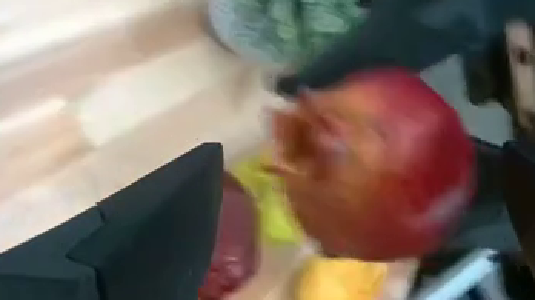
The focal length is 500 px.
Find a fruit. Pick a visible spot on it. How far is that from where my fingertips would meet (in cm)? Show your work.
Where the fingertips would meet: at (370, 164), depth ~ 11.0 cm
Fruit: at (374, 159), depth ~ 10.4 cm
Forward = object depth - fingertip depth = 10.4 - 11.0 = -0.6 cm
Right of the fingertips ~ 0.0 cm
Down from the fingertips ~ -0.2 cm
Distance = sqrt(forward**2 + right**2 + down**2) = sqrt((-0.6)**2 + 0.0**2 + (-0.2)**2) = 0.6 cm
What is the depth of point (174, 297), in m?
0.078
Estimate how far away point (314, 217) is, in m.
0.112
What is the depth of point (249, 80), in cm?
51.8
